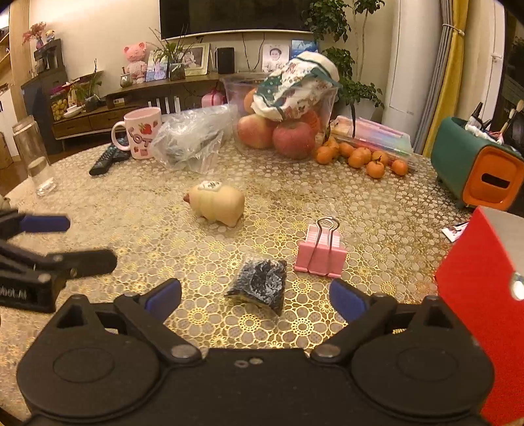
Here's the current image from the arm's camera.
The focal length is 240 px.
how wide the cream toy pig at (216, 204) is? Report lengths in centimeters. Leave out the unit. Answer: 4.9
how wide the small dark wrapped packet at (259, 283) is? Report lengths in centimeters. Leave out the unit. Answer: 4.5
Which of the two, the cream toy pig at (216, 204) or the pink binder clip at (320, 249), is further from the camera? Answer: cream toy pig
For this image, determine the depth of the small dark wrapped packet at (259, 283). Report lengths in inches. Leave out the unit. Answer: 8.5
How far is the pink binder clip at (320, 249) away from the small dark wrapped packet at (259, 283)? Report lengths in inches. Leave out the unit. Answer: 2.7
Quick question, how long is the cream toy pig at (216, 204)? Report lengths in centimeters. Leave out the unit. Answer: 7.5
